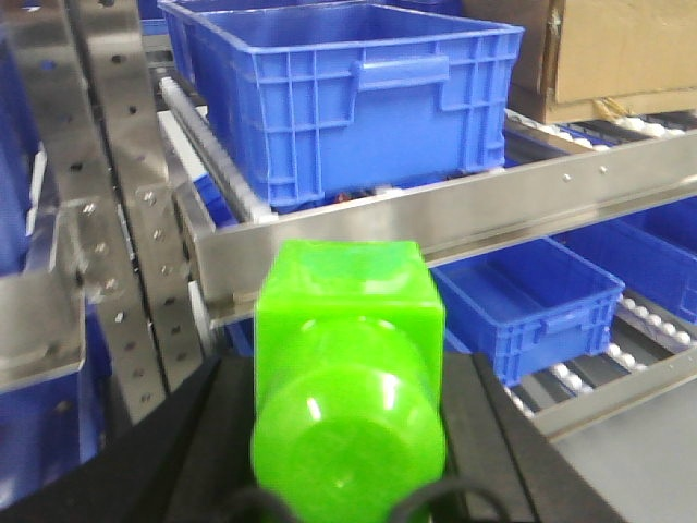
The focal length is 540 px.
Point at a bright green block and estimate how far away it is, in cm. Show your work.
Location: (349, 316)
Edge pixels: (255, 381), (442, 381)
Size in pixels = 442 − 255 = 187 px
Actual size ≈ 3.4 cm
Distance from the camera = focal length × actual size ÷ size in pixels = 540 × 3.4 ÷ 187 = 9.8 cm
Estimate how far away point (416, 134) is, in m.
0.622
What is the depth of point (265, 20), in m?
0.954
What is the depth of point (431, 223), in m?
0.614
